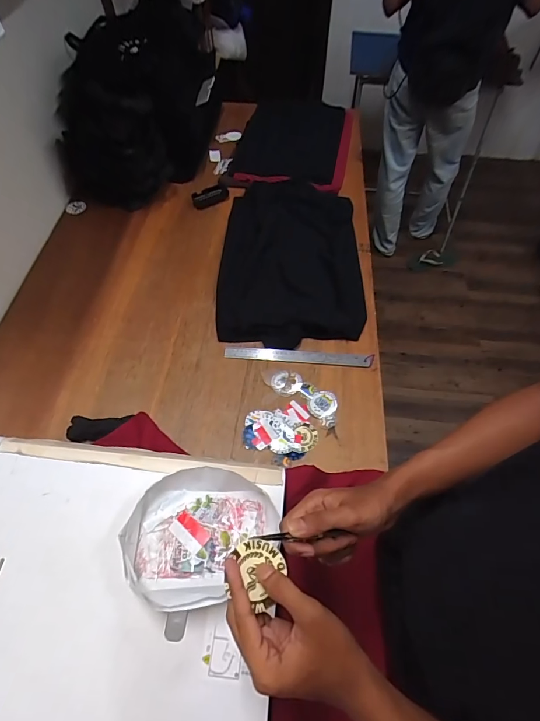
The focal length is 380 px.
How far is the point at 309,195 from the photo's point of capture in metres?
1.134

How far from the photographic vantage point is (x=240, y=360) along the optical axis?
864 mm

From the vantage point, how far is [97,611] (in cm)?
47.4

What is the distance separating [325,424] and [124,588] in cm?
45.3

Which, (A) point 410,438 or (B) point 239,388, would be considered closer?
(B) point 239,388

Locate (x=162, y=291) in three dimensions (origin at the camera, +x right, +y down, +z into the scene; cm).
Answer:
(-27.0, -17.4, 96.8)

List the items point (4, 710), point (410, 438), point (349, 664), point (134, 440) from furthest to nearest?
point (410, 438) > point (134, 440) > point (4, 710) > point (349, 664)

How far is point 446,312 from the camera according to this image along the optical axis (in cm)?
198.0

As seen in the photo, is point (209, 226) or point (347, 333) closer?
point (347, 333)

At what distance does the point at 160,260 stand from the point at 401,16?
174.1 cm

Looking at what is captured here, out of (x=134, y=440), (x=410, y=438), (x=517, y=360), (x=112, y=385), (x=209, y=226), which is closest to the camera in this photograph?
(x=134, y=440)

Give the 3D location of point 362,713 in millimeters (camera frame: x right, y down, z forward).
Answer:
(74, 283, 306)

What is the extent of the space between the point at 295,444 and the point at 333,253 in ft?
1.783

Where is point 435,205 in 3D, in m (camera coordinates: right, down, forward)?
(0.873, -0.821, 2.019)

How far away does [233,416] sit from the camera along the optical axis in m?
0.798

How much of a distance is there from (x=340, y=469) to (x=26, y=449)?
53.8cm

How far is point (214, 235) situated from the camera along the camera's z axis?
108.3cm

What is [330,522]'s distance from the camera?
1.261 feet

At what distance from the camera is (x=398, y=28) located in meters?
1.849

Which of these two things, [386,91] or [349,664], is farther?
[386,91]

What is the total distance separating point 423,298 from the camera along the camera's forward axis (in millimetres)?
2028

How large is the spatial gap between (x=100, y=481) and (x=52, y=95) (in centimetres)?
105.2

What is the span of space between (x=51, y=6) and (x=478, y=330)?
6.637ft
